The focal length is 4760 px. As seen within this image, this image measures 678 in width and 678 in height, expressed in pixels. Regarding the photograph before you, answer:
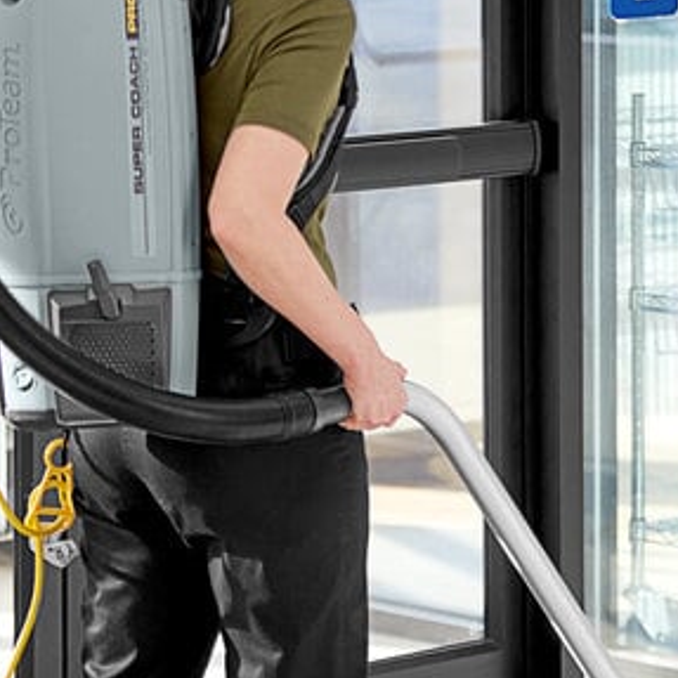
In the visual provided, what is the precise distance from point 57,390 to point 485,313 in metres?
2.45

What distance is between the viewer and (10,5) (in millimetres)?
3866

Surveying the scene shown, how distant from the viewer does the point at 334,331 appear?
396 centimetres

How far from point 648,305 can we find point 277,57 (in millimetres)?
2574

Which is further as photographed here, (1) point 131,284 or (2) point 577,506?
(2) point 577,506

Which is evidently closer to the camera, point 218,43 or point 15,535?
point 218,43

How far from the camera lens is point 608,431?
6424 mm

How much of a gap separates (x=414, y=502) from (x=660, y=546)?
0.48 metres

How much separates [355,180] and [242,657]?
1.81m

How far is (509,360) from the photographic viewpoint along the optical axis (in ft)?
20.5

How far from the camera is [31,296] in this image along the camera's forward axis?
3.92m

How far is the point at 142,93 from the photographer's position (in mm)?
3868

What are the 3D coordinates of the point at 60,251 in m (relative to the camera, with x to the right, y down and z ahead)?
(-0.23, -0.07, 3.90)

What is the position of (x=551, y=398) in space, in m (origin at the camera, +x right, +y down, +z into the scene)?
(0.28, 0.08, 6.24)

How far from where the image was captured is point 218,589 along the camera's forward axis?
415 cm

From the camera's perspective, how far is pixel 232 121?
3979 mm

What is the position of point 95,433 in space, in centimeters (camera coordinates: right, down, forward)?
(-21, 8, 420)

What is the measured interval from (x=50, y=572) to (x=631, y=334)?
3.91 ft

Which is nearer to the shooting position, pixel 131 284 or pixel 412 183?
pixel 131 284

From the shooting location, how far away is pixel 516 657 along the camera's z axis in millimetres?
6326

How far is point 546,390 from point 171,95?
7.91 ft
